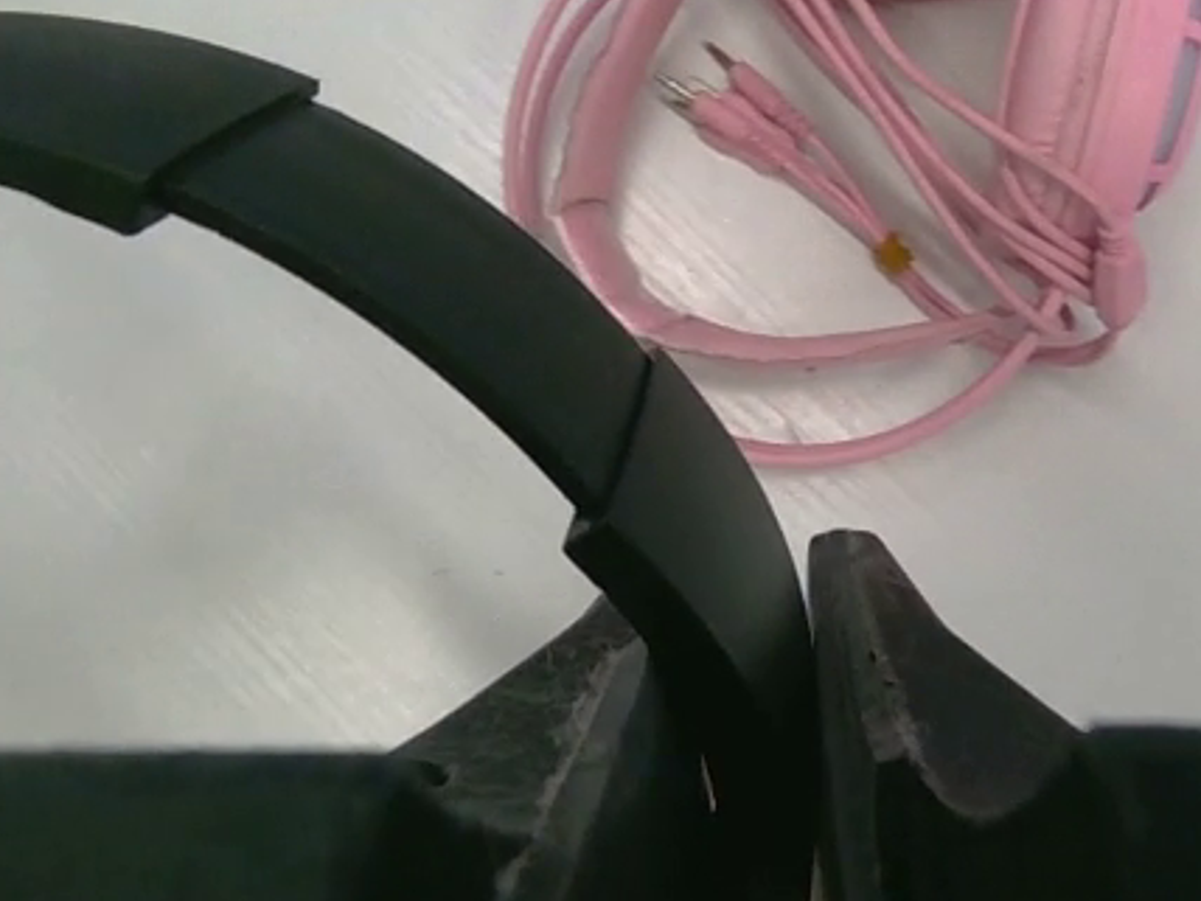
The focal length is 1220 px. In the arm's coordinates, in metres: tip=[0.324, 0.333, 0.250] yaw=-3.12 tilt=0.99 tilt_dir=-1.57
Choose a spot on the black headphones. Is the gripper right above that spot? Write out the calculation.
Black headphones: at (124, 122)
Going straight down, the gripper lands at: (738, 531)
Offset right in the picture ≈ -0.047 m
Offset up in the picture ≈ 0.029 m
Picture right, in the arm's axes = (cos(yaw), sin(yaw)) = (cos(-3.12), sin(-3.12)) = (-1.000, -0.022)
Picture up, in the arm's axes = (-sin(yaw), cos(yaw)) = (0.022, -1.000)
Move = offset right · picture right + offset up · picture up = -0.047 · (-1.000, -0.022) + 0.029 · (0.022, -1.000) = (0.048, -0.028) m
New position = tip + move = (0.324, 0.333) + (0.048, -0.028) = (0.372, 0.305) m
Length of the move = √(0.048² + (-0.028)²) = 0.056 m
Lined up (within 0.02 m)? 0.056 ≥ 0.02, so no
